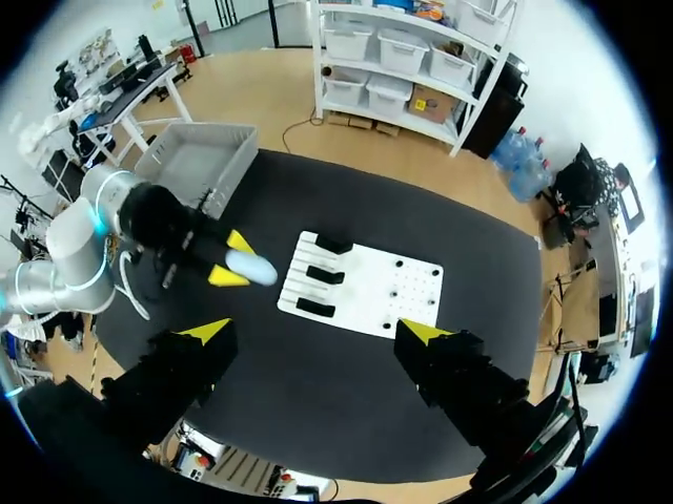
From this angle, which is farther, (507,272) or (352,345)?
(507,272)

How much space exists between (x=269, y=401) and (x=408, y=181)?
4.757ft

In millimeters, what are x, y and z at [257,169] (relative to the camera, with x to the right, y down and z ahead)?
(-161, -184, 503)

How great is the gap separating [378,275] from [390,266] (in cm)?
3.2

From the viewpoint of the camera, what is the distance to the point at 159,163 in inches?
19.78

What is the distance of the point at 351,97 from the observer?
4.480ft

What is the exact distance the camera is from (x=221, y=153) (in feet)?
1.739

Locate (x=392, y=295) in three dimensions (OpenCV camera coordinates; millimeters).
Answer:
(126, 91, 383)

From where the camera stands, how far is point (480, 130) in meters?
1.260

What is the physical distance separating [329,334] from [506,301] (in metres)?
0.415

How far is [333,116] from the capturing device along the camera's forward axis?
5.180ft

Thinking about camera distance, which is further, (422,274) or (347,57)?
(347,57)

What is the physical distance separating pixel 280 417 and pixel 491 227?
0.633m

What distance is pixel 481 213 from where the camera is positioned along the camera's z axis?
45.6 centimetres

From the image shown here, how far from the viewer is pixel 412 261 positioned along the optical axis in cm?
40.9

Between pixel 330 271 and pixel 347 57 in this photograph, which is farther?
pixel 347 57

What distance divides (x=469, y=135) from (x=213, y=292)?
6.511ft

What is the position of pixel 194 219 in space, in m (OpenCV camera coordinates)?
(-0.154, -0.030, 0.232)

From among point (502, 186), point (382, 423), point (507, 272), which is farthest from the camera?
point (502, 186)

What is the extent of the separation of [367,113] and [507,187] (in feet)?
4.408

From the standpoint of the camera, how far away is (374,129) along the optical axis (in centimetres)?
157.3

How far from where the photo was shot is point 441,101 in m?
1.196

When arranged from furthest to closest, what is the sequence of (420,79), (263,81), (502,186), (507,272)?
(263,81) → (502,186) → (420,79) → (507,272)
